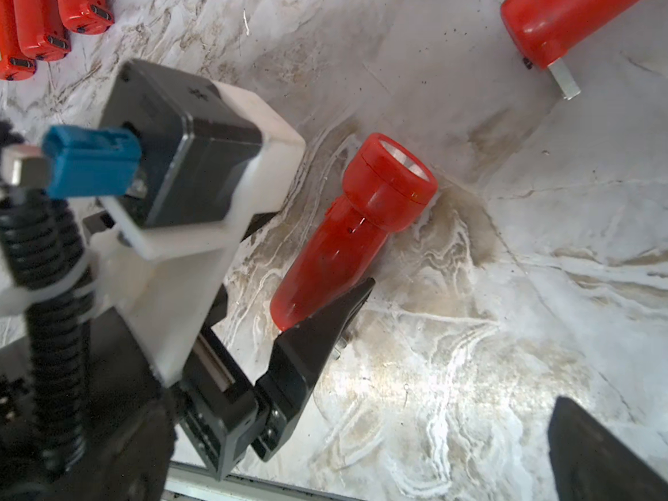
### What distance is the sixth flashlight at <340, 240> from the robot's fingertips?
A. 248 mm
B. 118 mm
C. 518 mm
B

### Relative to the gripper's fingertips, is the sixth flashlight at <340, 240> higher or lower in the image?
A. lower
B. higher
B

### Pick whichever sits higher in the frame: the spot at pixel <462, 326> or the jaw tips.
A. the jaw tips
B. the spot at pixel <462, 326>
B

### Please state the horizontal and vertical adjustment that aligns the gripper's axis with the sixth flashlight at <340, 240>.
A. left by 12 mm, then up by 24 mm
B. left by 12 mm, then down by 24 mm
B

